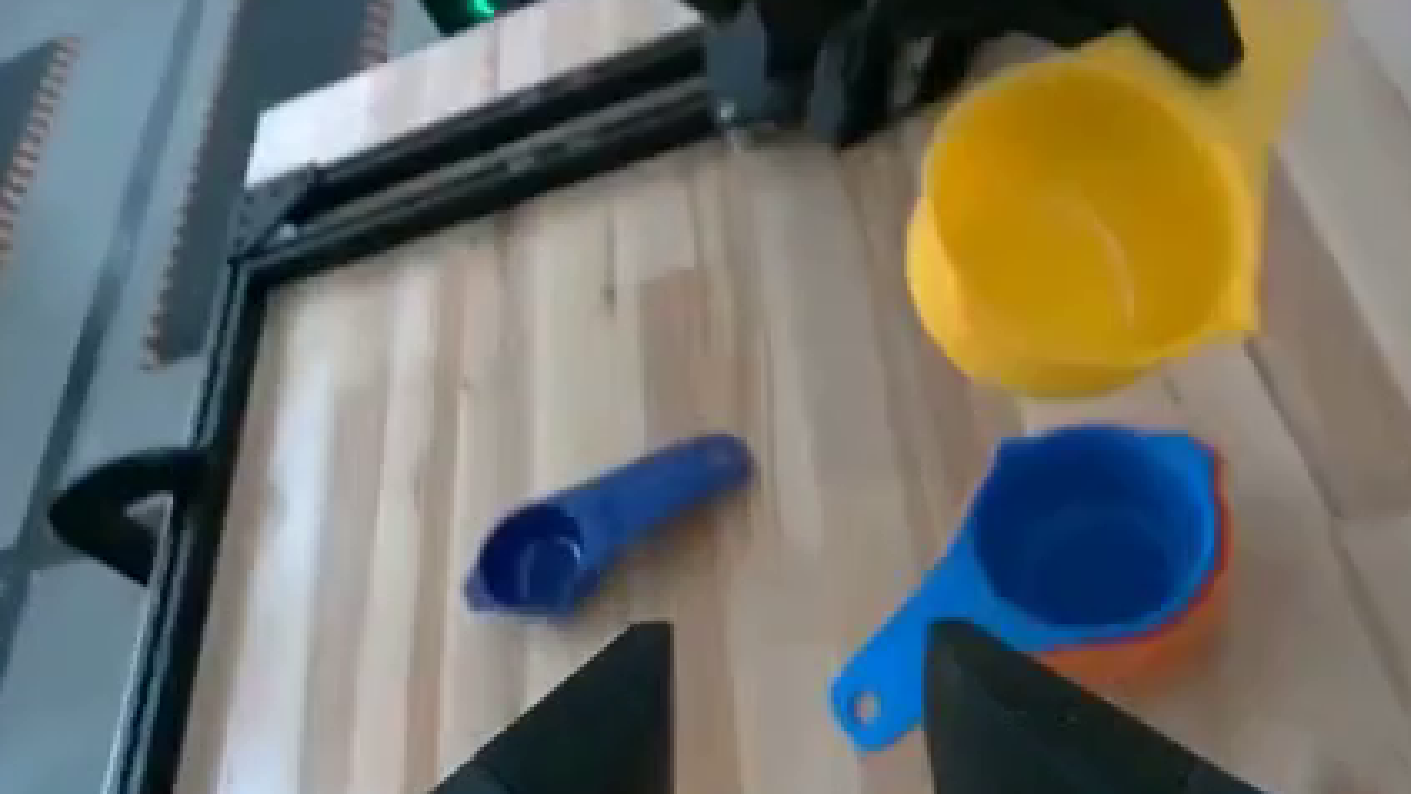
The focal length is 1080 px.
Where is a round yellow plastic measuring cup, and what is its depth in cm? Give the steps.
Position in the image: (1089, 208)
Opposite edges: (918, 314), (1282, 117)
Span in pixels = √((1282 − 918)² + (314 − 117)²) = 414 px
Physical span ≈ 9.0 cm
Depth = focal length × physical span / span in pixels = 1080 × 9.0 / 414 = 23.5 cm
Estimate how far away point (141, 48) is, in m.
2.91
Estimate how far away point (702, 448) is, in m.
0.48
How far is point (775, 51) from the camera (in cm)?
56.2
